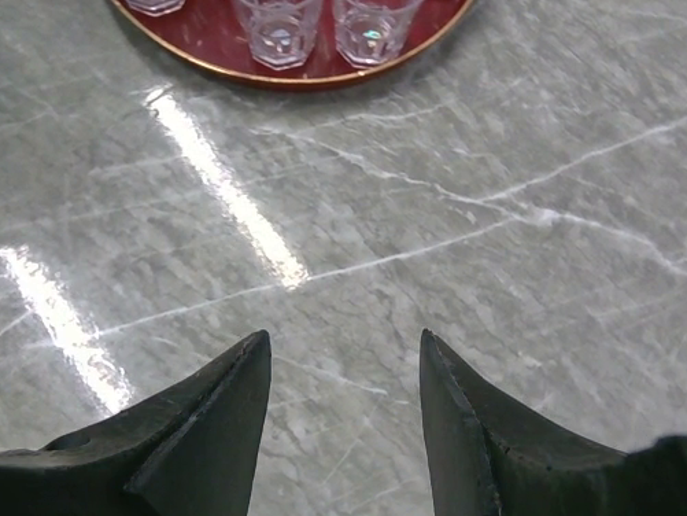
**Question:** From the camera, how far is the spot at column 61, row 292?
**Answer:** 0.344 meters

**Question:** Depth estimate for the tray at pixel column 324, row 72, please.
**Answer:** 0.390 meters

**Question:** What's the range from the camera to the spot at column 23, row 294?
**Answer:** 0.342 meters

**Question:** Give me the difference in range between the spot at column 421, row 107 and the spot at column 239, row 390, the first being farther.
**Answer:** 0.280 meters

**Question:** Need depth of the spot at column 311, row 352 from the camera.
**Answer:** 0.344 meters

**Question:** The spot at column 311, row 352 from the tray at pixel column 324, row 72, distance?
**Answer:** 0.198 meters

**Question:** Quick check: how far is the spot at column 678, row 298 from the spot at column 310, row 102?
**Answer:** 0.295 meters

